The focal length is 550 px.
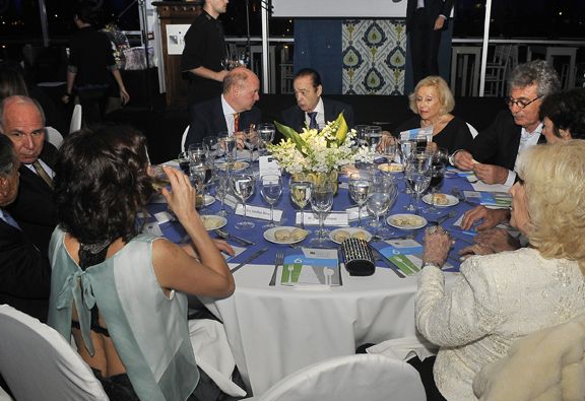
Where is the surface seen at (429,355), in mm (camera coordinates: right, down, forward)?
(503, 572, 2022)

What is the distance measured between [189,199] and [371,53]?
7.46m

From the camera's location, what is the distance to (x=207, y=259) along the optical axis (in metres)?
1.83

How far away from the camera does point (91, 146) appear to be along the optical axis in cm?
161

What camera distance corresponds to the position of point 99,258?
1.66 metres

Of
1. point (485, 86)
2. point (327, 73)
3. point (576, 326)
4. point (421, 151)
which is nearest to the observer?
point (576, 326)

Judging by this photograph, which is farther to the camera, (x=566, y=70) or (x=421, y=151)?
(x=566, y=70)

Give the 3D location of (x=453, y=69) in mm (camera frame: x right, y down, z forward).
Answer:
(2812, -2288, 9461)

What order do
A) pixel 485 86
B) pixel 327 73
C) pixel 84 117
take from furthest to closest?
pixel 485 86 > pixel 327 73 > pixel 84 117

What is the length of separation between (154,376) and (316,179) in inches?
45.8

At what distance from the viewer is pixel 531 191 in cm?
149

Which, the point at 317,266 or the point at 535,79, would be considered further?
the point at 535,79

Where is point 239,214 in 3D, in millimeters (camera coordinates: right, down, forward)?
(-246, 65, 2564)

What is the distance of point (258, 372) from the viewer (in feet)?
6.76

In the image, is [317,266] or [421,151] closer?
[317,266]

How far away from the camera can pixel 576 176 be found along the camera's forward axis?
1.40 metres

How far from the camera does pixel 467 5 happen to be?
9640mm

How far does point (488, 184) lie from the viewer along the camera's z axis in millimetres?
2988

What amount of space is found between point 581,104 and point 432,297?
5.43 feet

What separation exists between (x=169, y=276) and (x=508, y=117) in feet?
8.98

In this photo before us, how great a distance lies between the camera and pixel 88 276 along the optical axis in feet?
5.33

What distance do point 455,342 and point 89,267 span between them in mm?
1084

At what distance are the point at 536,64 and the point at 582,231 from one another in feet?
7.46
